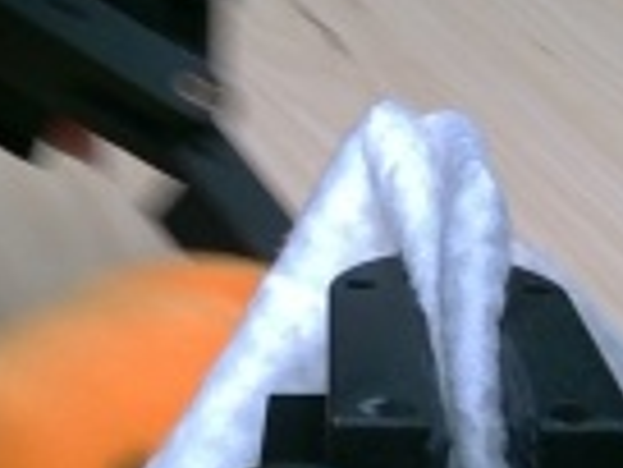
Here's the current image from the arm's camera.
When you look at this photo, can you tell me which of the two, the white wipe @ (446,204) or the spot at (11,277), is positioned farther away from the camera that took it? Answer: the spot at (11,277)
